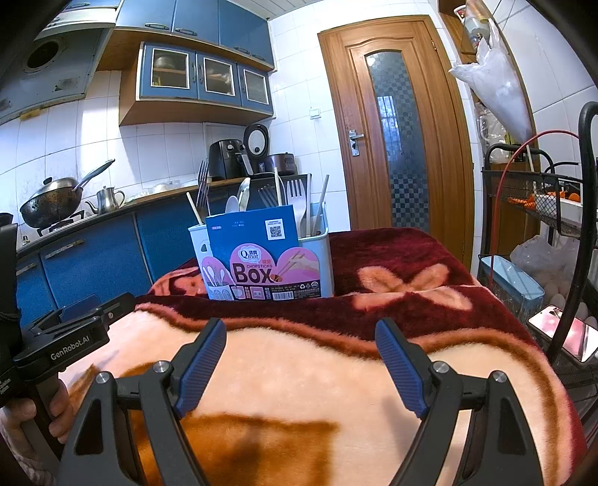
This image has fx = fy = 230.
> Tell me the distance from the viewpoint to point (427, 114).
Depth: 1029 mm.
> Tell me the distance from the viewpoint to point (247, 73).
Depth: 1210 mm.
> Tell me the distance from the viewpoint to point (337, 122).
Depth: 1320 mm.
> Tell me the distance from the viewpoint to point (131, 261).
Depth: 626 mm.
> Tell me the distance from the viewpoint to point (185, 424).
Depth: 118 mm.
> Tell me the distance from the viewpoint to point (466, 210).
Depth: 1121 mm.
